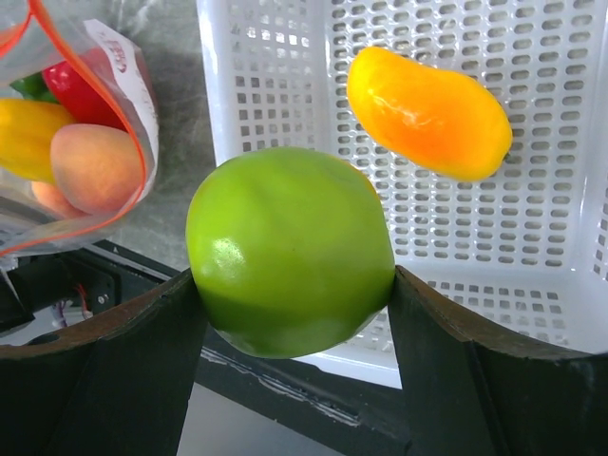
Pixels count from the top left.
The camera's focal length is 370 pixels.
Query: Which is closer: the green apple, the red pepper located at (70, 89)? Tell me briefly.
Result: The green apple, I think.
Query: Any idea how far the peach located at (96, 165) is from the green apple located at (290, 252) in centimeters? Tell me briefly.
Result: I get 23.7 centimeters.
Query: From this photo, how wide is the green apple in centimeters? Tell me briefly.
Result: Maybe 6.5 centimeters.
